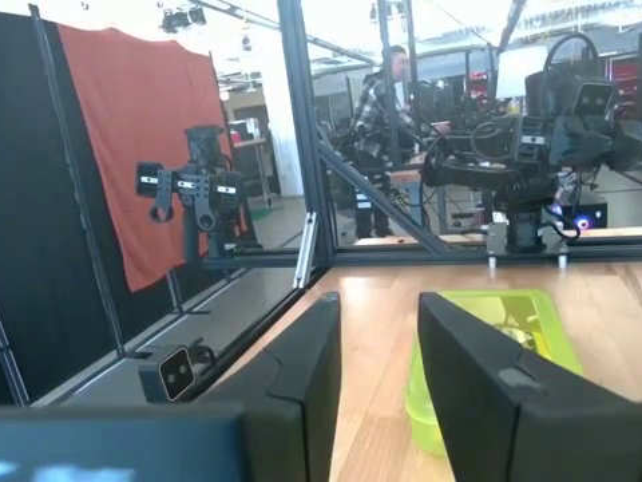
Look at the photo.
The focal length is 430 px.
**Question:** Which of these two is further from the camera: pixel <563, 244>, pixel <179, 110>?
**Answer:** Between pixel <563, 244> and pixel <179, 110>, the greater distance from the camera belongs to pixel <179, 110>.

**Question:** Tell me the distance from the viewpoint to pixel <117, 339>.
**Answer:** Pixel <117, 339> sits 239.8cm from the camera.

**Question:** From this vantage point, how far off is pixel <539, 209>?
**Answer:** The z-distance from the camera to pixel <539, 209> is 67.5cm.

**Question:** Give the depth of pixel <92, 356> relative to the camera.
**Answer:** The estimated depth of pixel <92, 356> from the camera is 226.3cm.

